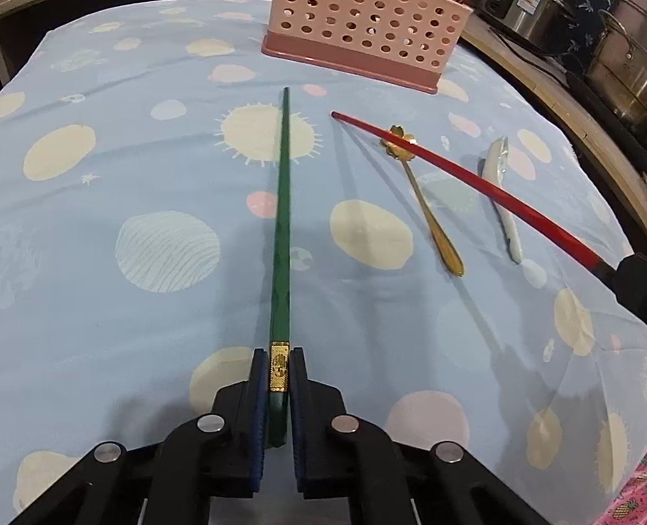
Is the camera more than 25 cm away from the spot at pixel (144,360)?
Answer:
no
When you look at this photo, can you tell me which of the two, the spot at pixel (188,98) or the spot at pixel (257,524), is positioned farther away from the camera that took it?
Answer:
the spot at pixel (188,98)
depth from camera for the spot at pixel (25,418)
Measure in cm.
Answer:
8.5 cm
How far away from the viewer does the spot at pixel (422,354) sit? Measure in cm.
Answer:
14.9 cm
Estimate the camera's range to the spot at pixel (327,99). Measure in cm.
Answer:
24.6 cm
